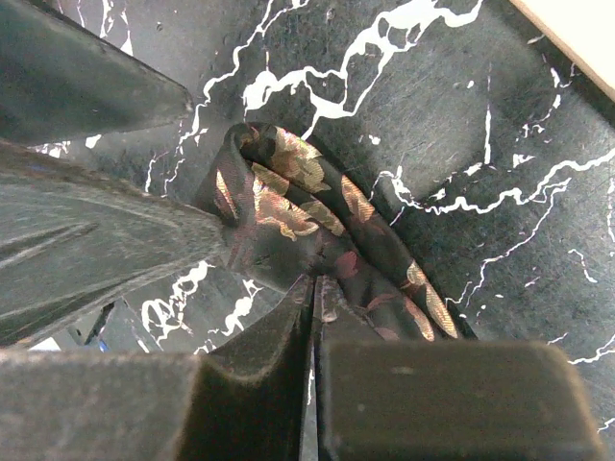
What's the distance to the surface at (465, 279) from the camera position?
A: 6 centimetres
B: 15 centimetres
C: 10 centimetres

B: 15 centimetres

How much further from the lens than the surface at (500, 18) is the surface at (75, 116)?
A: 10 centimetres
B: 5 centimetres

B: 5 centimetres

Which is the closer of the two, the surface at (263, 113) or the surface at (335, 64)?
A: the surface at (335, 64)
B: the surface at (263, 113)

A: the surface at (335, 64)

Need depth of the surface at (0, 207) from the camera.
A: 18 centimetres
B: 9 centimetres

B: 9 centimetres

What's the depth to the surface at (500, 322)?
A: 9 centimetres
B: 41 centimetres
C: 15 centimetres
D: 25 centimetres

C: 15 centimetres

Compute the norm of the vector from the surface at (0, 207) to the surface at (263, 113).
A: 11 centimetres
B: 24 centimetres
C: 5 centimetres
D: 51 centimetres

A: 11 centimetres

